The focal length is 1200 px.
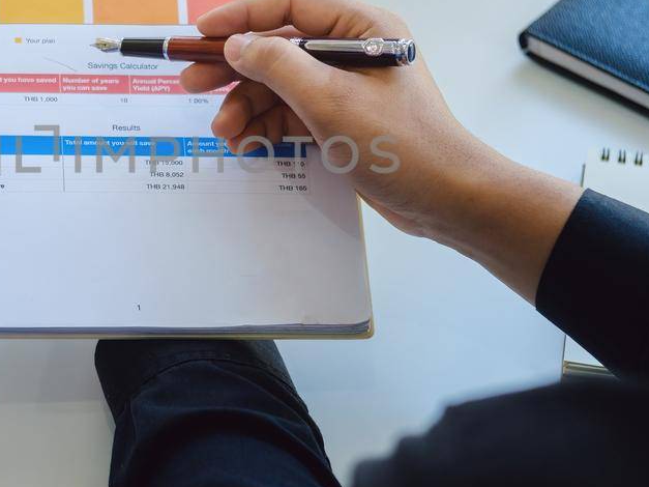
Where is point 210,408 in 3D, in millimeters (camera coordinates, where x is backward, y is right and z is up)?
(-685, -65, -93)

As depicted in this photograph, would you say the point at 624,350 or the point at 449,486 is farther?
the point at 624,350

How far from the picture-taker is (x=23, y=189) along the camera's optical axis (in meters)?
0.75

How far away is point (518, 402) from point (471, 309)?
358mm

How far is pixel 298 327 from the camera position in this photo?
2.48ft

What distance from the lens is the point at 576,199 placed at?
791 mm

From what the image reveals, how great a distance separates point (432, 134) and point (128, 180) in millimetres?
199

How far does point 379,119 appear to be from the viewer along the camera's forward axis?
30.7 inches

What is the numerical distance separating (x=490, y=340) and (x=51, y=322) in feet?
0.98

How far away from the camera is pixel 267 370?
0.73 metres

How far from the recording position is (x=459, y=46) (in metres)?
0.99

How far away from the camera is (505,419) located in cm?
48

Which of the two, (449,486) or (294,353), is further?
(294,353)

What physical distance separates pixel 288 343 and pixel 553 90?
0.33 metres

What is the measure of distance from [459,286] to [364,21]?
195 millimetres

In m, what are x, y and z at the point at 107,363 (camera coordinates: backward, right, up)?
(-0.74, -0.13, -0.07)

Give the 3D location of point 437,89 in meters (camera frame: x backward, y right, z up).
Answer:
(-0.82, 0.08, 0.10)

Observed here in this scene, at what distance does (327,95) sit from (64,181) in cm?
18

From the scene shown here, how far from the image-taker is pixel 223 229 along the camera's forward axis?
77cm

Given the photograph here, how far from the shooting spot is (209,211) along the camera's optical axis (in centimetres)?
78

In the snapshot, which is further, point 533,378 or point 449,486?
point 533,378
